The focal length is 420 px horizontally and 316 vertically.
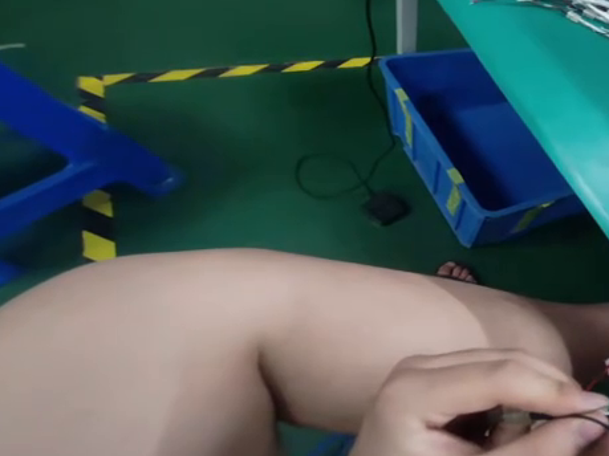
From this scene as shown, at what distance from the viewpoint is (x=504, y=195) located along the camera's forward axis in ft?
3.225

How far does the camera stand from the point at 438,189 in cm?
98.6

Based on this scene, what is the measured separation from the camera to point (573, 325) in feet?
1.108

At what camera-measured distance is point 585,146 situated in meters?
0.273

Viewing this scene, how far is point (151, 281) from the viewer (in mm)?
329

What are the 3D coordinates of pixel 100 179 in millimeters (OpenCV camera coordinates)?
(-348, -138, 1101)

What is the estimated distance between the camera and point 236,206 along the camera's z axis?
1164 mm

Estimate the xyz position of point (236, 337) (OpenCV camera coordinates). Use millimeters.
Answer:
(-31, 79, 308)

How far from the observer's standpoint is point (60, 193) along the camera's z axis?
1075mm

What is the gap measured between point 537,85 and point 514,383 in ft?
0.970

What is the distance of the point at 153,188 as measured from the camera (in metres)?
1.198

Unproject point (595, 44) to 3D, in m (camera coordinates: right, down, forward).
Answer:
(0.253, -0.237, 0.318)

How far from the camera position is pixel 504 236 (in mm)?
932
